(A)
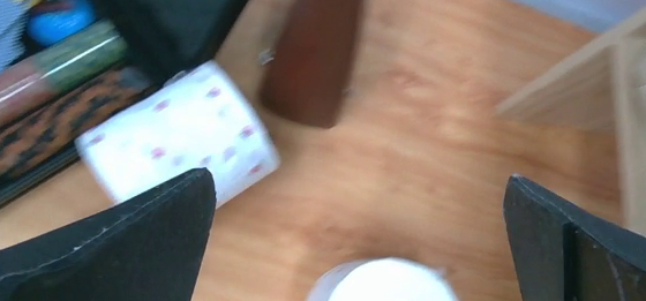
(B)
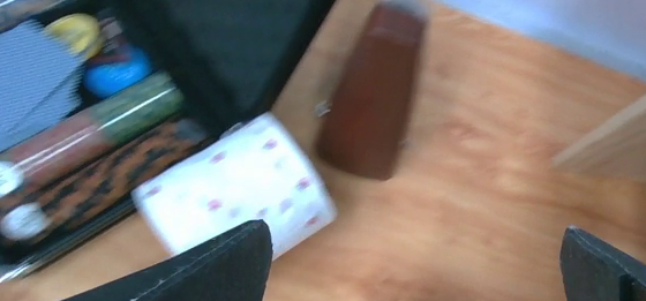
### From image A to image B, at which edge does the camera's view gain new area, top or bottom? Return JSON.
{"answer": "top"}

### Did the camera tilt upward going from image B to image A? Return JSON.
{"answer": "no"}

